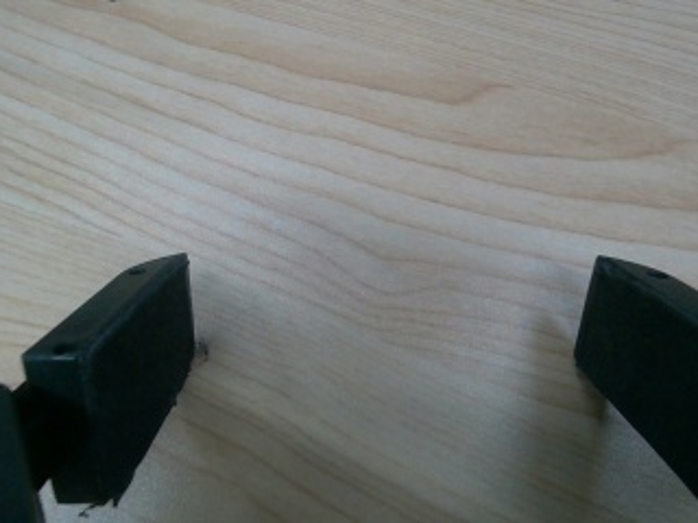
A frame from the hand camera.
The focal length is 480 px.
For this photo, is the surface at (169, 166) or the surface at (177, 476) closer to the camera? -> The surface at (177, 476).
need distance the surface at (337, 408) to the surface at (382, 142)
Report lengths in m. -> 0.070 m.
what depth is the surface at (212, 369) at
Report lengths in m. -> 0.098 m.
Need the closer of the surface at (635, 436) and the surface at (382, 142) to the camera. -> The surface at (635, 436).
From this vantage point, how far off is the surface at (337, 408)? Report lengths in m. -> 0.095 m.
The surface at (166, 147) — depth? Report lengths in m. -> 0.126 m.
